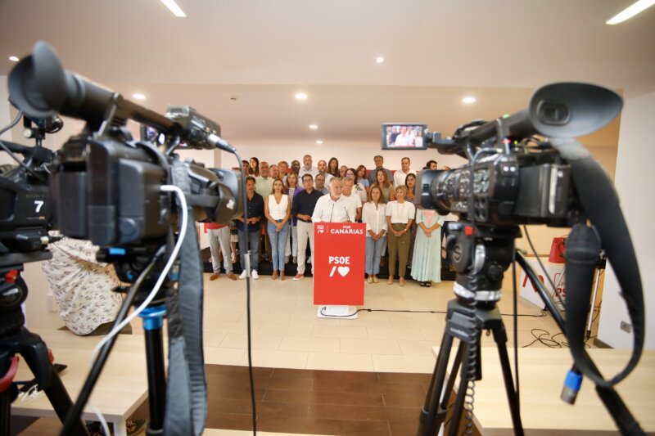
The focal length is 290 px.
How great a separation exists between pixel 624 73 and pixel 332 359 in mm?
3414

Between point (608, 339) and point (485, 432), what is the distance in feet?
9.21

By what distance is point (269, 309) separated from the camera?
11.5 ft

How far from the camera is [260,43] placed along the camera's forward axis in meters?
2.25

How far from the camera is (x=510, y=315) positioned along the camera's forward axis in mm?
3434

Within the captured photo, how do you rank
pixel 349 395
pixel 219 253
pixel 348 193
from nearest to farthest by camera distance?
pixel 349 395
pixel 348 193
pixel 219 253

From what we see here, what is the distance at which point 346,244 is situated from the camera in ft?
10.7

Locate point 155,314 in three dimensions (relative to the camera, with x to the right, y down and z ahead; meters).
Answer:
(-0.43, 0.24, 0.74)

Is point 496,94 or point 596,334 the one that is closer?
point 596,334

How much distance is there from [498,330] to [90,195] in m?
1.14

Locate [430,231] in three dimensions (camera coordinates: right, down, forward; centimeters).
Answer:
(154, 21, 436)

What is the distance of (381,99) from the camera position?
14.0 ft

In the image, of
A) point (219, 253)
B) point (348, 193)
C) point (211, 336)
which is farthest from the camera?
point (219, 253)

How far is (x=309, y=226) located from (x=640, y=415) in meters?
3.85

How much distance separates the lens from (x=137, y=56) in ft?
8.11

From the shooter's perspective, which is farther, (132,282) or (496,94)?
(496,94)

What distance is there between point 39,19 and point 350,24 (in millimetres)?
2121

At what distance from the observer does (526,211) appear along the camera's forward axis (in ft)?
2.46

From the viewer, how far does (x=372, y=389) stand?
6.83ft

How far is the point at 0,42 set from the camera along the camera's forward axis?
7.32 feet

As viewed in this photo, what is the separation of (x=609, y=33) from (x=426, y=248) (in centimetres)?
303

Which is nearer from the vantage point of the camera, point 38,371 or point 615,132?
point 38,371

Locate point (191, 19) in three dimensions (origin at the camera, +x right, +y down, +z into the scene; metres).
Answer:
(-0.92, -1.35, 1.96)
